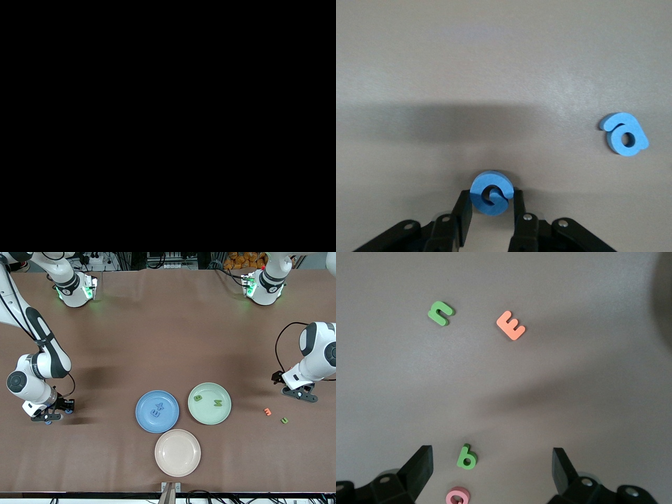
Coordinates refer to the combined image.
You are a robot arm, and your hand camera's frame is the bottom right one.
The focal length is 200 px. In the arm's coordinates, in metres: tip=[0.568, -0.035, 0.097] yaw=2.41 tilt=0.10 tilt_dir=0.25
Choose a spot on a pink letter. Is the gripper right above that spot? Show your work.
Pink letter: at (458, 496)
Going straight down, the gripper lands at: (502, 414)
Offset right in the image ≈ -0.067 m
Offset up in the image ≈ -0.127 m
Image right, in the arm's axes = (cos(yaw), sin(yaw)) = (cos(2.41), sin(2.41)) = (-0.744, 0.668)
Image up, in the arm's axes = (-sin(yaw), cos(yaw)) = (-0.668, -0.744)
Move = offset right × image right + offset up × image up = -0.067 × (-0.744, 0.668) + (-0.127) × (-0.668, -0.744) = (0.135, 0.050) m
Goal = tip + move = (0.568, -0.035) + (0.135, 0.050) = (0.703, 0.015) m
Distance to move = √(0.135² + 0.050²) = 0.144 m
Lined up (within 0.02 m)? 0.144 ≥ 0.02, so no
